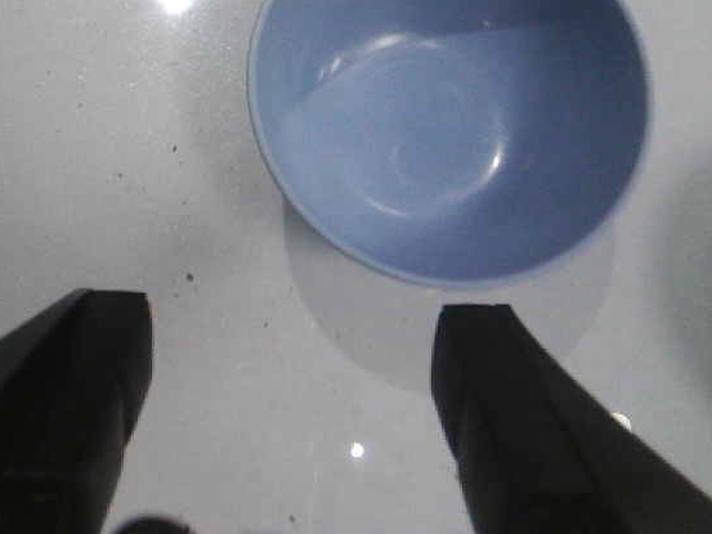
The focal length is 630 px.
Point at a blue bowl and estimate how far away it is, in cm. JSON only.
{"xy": [447, 73], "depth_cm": 26.3}
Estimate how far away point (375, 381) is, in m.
0.242
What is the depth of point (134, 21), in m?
0.268
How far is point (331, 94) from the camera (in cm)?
25.9
